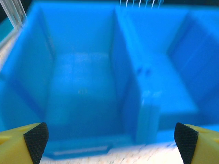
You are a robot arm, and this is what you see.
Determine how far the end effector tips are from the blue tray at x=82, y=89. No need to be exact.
174 millimetres

